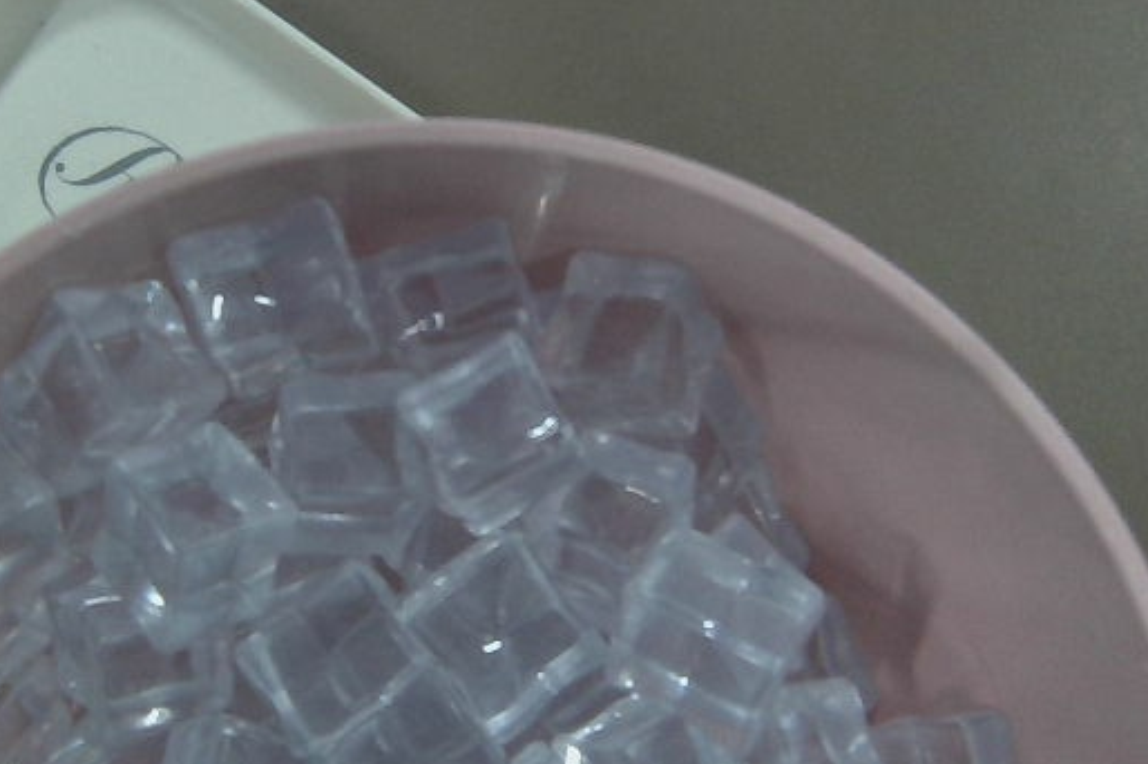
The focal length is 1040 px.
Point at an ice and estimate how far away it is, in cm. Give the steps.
Location: (492, 434)
Edges: (451, 366), (529, 507)
Size in pixels = √((529 − 451)² + (507 − 366)²) = 161 px
Actual size ≈ 2.5 cm
Distance = focal length × actual size ÷ size in pixels = 1040 × 2.5 ÷ 161 = 16.1 cm
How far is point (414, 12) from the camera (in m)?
0.235
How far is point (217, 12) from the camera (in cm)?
22.7
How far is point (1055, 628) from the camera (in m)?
0.146
